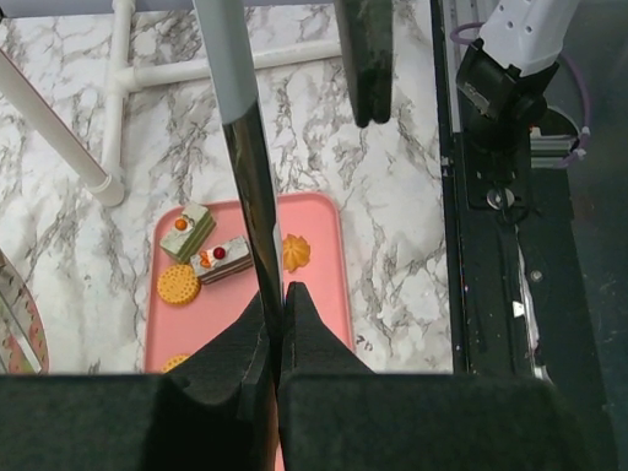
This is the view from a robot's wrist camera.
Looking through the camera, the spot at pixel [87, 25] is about 76.7 cm away.
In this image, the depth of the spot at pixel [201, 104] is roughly 66.8 cm.
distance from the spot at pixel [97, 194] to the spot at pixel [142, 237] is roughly 7.3 cm
